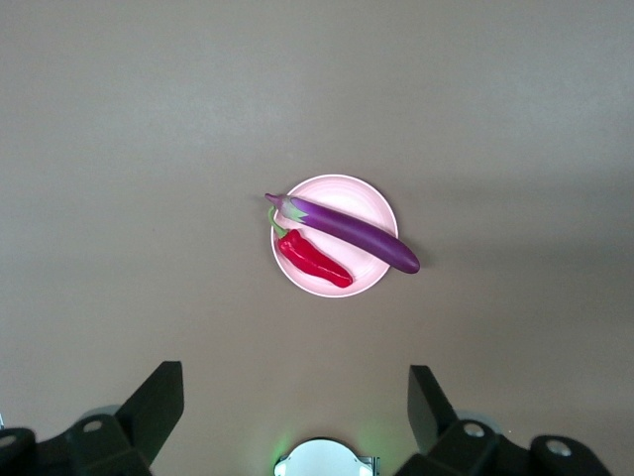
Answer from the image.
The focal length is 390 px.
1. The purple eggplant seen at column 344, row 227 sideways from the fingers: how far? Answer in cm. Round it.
right by 4 cm
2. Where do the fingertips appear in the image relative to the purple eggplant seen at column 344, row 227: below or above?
below
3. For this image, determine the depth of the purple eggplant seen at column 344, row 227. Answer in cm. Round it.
56 cm
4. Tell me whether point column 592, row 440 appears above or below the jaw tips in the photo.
below
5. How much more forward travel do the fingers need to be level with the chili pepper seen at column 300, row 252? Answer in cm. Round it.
44 cm
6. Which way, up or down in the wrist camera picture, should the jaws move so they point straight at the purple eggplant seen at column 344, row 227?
up
